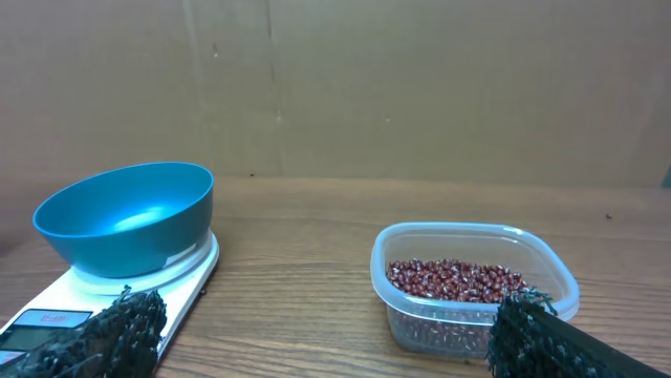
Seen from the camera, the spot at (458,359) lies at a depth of 0.28 m.
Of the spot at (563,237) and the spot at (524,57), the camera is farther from the spot at (524,57).
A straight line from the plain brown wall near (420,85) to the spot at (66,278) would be 0.53 m long.
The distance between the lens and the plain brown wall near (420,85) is 0.55 m.
